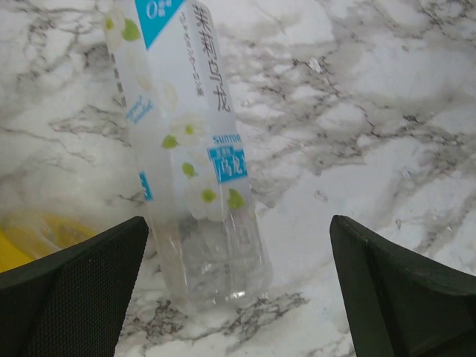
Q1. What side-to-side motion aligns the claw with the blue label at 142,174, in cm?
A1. 5.3 cm to the left or so.

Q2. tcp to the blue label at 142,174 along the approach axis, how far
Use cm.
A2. 3.5 cm or so.

